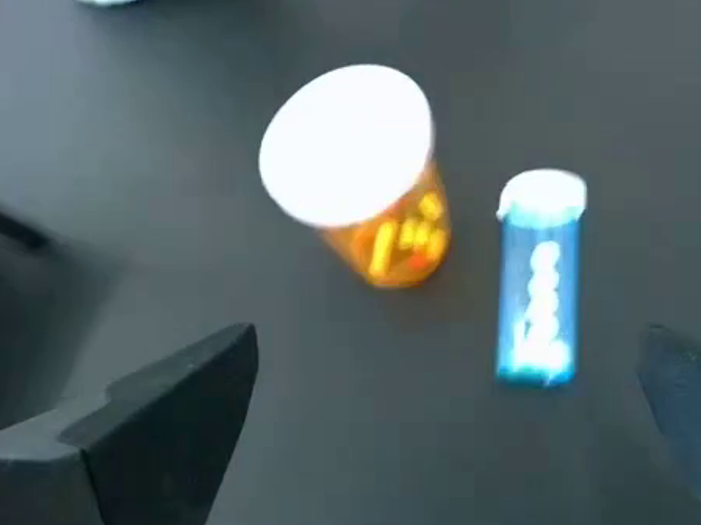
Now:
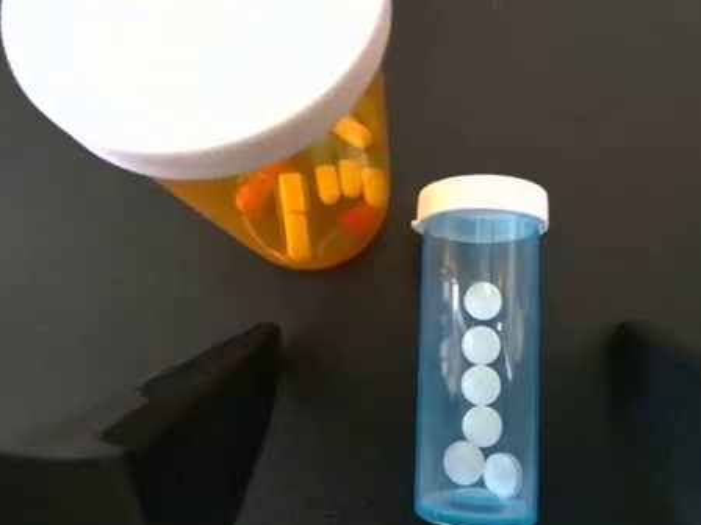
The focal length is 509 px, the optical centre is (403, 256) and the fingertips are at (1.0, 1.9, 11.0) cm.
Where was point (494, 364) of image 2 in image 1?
[556, 289]
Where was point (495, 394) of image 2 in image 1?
[555, 308]
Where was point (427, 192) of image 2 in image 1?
[508, 189]
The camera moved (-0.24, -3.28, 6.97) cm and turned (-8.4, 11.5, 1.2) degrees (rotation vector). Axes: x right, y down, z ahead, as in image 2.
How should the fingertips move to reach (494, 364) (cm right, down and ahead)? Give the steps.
Match in image 1: (556, 289)
Lens distortion: small
With the camera's turn undone = (556, 289) rotated by (8.4, -11.5, -1.2) degrees = (449, 212)
Shift in y = 212 - 364 = -152 px
Pixels from centre = 212 - 256 = -44 px
Depth = (focal length × move down - pixels from centre × move ahead) / shift = (509 × (-3.28) - (-44) × 6.97) / (-152) = (-1669.52 - (-306.68)) / (-152) = -1362.84 / (-152) = 9.0 cm
Right of the camera = (x - centre x) × depth / focal length = (494 - 403) × 9.0 / 509 = 1.6 cm
Down from the camera = (y - centre y) × depth / focal length = (364 - 256) × 9.0 / 509 = 1.9 cm
From the fingertips = (right, down, depth) - fingertips = (1.6, 1.9, 9.0) - (1.0, 1.9, 11.0) = (0.6, 0.0, -2.0) cm
If I closed now, would that point be between the fingertips? yes
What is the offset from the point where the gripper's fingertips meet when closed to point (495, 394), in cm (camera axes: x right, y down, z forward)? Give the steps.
Match in image 1: (555, 308)
Lens distortion: small
With the camera's turn undone = (555, 308) rotated by (8.4, -11.5, -1.2) degrees = (448, 230)
Shift in y = 230 - 394 = -164 px
Pixels from centre = 230 - 256 = -26 px
Depth = (focal length × move down - pixels from centre × move ahead) / shift = (509 × (-3.28) - (-26) × 6.97) / (-164) = (-1669.52 - (-181.22)) / (-164) = -1488.3 / (-164) = 9.1 cm
Right of the camera = (x - centre x) × depth / focal length = (495 - 403) × 9.1 / 509 = 1.6 cm
Down from the camera = (y - centre y) × depth / focal length = (394 - 256) × 9.1 / 509 = 2.5 cm
From the fingertips = (right, down, depth) - fingertips = (1.6, 2.5, 9.1) - (1.0, 1.9, 11.0) = (0.6, 0.6, -1.9) cm
If I closed now, would that point be between the fingertips? yes
